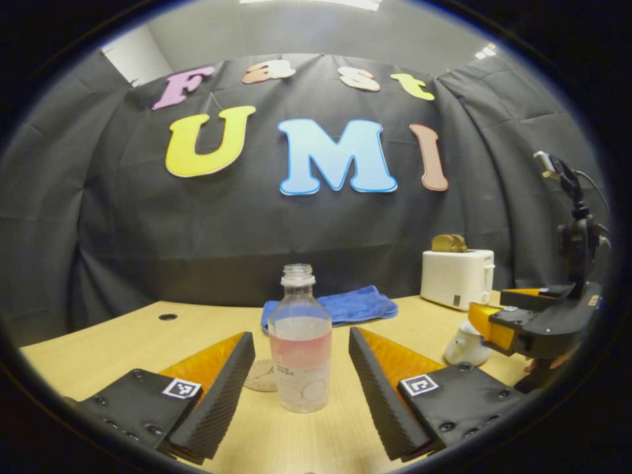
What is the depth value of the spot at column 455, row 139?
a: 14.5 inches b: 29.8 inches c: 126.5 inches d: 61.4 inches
b
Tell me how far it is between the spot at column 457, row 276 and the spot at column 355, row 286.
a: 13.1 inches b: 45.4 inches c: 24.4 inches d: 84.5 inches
a
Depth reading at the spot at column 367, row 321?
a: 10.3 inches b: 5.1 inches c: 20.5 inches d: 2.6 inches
c
